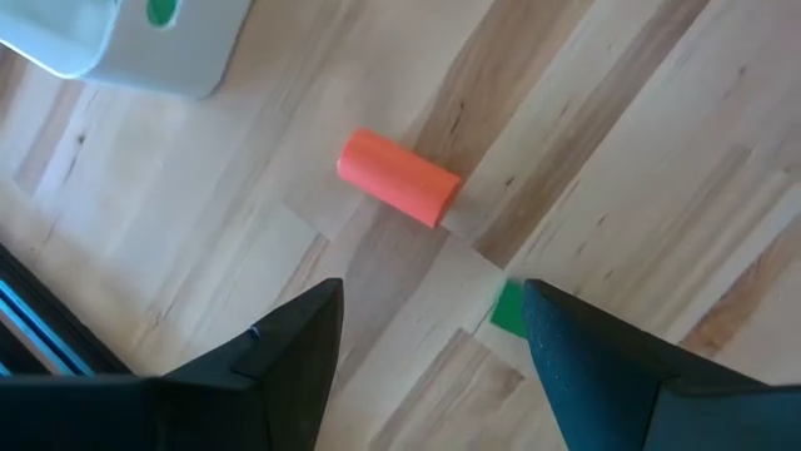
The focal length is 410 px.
Euclidean distance to the small green block at (x=510, y=308) from fingertips: 4 in.
